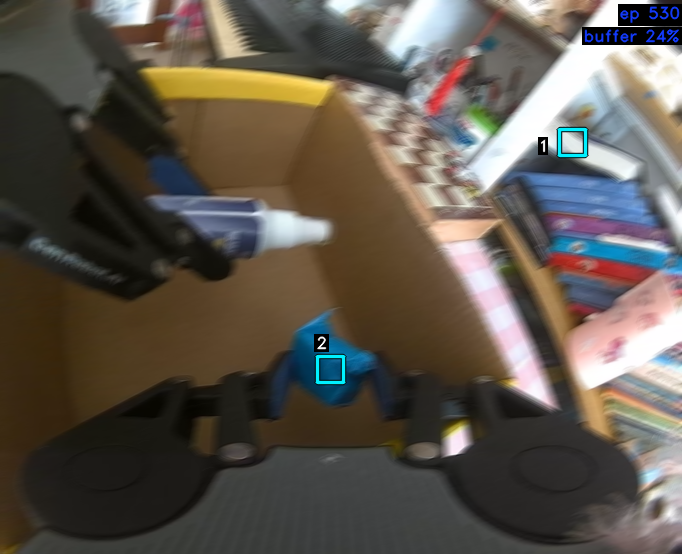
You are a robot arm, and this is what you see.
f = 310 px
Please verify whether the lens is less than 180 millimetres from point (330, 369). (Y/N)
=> Y.
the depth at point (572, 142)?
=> 289 millimetres.
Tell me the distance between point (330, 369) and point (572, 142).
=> 411 millimetres.
